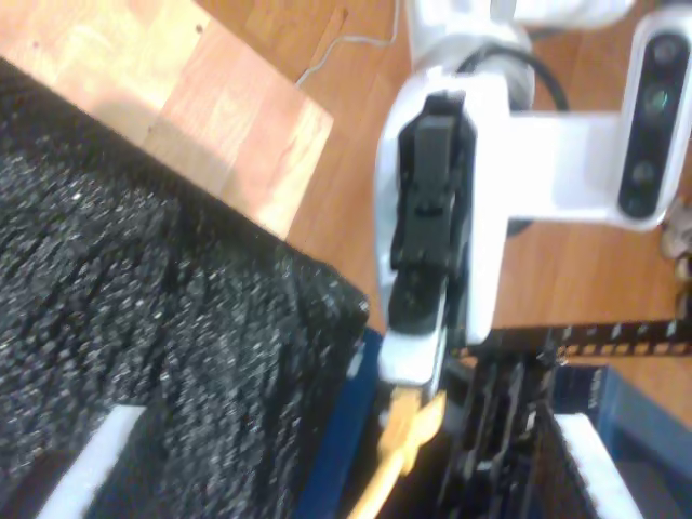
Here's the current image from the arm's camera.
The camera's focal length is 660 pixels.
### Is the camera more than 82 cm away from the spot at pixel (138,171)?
no

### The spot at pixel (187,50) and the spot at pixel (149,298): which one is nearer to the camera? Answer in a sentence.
Comparing how far the spot at pixel (187,50) and the spot at pixel (149,298) are from the camera, the nearer is the spot at pixel (149,298).

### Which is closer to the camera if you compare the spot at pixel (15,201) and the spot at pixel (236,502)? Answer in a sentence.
For the spot at pixel (15,201) versus the spot at pixel (236,502), closer to the camera is the spot at pixel (15,201).

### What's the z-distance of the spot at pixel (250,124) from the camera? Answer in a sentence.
Along the camera's viewing axis, the spot at pixel (250,124) is 68.7 cm out.

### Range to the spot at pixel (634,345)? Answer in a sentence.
The spot at pixel (634,345) is at a depth of 51.2 cm.

